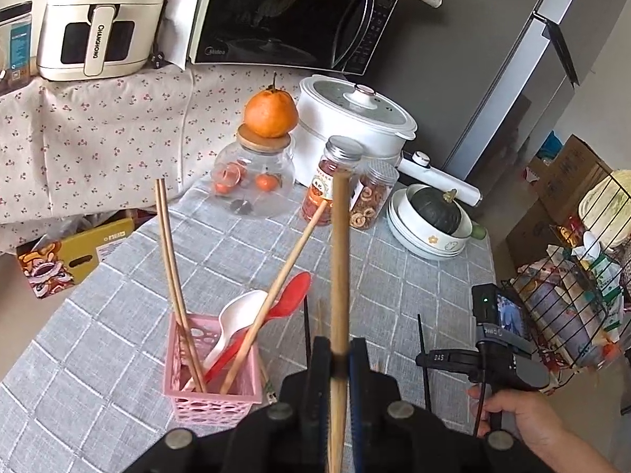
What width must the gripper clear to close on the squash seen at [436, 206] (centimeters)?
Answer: Probably around 9.1 centimeters.
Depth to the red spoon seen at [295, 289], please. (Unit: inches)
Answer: Close to 10.0 inches.
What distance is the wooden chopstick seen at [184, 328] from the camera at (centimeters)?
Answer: About 24.7 centimeters.
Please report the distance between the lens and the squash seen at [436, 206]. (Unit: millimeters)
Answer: Its depth is about 541 millimeters.
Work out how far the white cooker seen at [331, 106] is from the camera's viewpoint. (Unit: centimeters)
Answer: 48.0 centimeters.
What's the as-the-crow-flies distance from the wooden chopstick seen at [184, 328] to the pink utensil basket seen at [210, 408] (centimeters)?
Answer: About 7.3 centimeters.
